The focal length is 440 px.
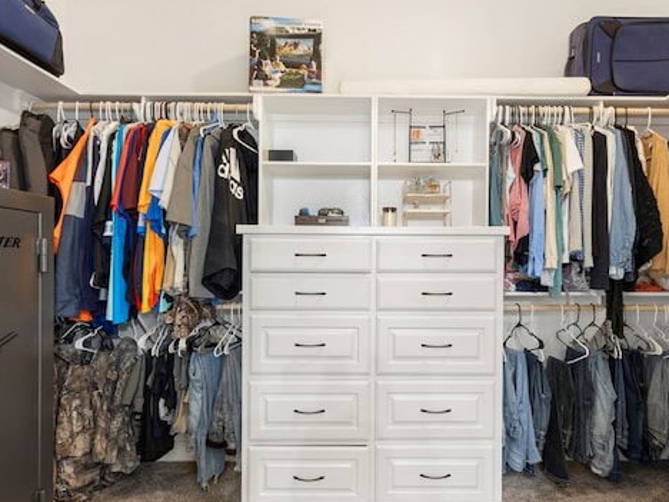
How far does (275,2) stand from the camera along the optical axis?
2675 mm

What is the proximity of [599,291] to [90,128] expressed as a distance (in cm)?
274

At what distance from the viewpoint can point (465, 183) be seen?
2.52m

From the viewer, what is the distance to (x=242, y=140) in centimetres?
228

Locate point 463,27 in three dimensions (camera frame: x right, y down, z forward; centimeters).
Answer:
(77, -132, 259)

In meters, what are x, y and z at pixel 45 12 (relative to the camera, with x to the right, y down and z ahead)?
(-1.32, -1.10, 2.19)

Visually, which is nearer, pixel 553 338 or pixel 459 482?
pixel 459 482

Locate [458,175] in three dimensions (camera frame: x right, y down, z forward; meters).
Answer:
(0.70, -0.43, 2.44)

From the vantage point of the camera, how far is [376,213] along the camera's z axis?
87.7 inches

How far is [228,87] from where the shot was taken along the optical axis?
8.85 feet

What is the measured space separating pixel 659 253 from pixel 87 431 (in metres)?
2.86

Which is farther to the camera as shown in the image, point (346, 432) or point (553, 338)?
point (553, 338)

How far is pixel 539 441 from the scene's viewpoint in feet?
7.03

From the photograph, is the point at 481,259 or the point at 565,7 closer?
the point at 481,259

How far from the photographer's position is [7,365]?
134cm

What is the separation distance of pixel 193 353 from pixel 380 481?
1079mm

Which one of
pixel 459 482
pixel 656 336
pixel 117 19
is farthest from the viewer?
pixel 117 19

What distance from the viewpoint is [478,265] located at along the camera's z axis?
6.22 ft

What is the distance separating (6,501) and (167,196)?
126 cm

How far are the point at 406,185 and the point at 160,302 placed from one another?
139cm

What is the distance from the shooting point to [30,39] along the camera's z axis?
2.08 m

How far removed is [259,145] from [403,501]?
5.92 ft

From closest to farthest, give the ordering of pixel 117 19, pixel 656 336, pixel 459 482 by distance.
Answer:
pixel 459 482 < pixel 656 336 < pixel 117 19
